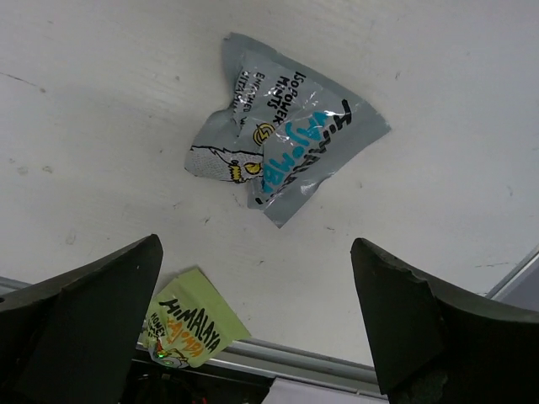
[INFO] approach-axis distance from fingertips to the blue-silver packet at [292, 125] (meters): 0.056
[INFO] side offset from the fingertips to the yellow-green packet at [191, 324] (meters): 0.054 left
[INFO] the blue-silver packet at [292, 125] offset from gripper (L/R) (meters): 0.017 right
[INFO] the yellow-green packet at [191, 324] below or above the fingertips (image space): below
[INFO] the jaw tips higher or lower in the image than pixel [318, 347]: higher
